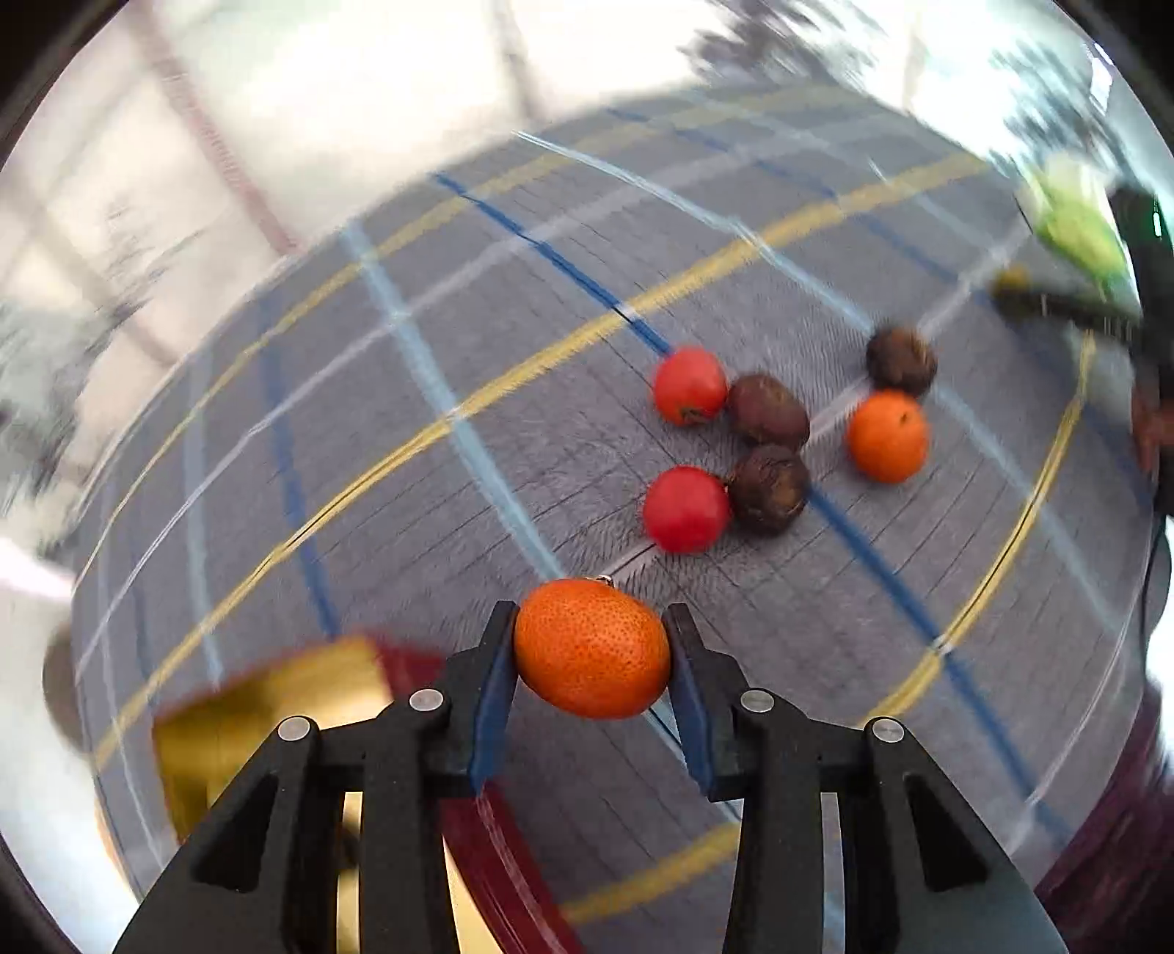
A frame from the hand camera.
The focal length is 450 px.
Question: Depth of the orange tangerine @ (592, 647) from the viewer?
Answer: roughly 0.091 meters

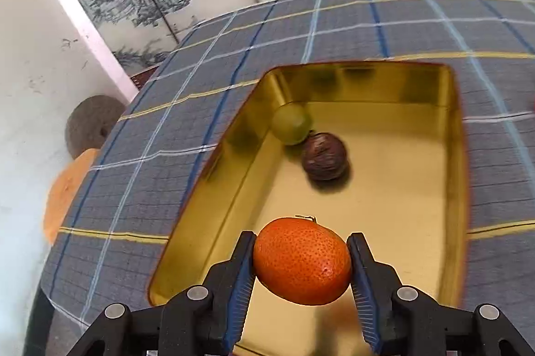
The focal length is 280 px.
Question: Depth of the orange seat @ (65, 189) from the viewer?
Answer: roughly 0.675 meters

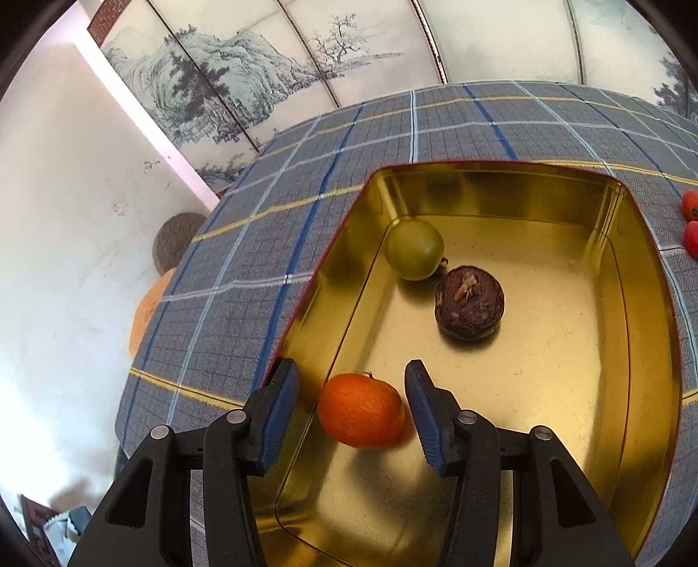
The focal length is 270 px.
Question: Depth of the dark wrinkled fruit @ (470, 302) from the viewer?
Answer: roughly 0.122 meters

